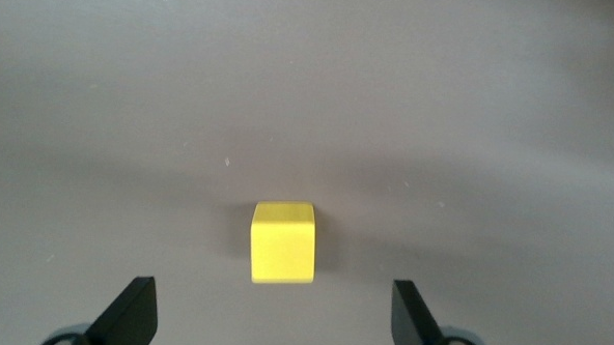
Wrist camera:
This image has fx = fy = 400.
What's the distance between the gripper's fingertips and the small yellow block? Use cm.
14.5 cm

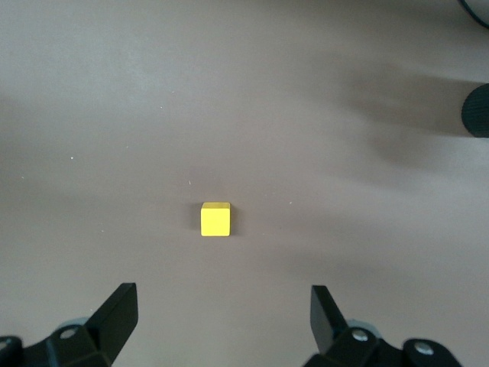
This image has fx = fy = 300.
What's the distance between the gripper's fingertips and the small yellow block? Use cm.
34.9 cm

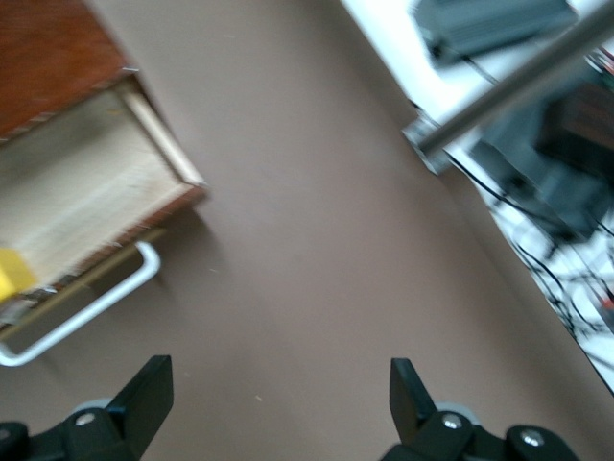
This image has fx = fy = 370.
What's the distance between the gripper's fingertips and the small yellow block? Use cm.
30.9 cm

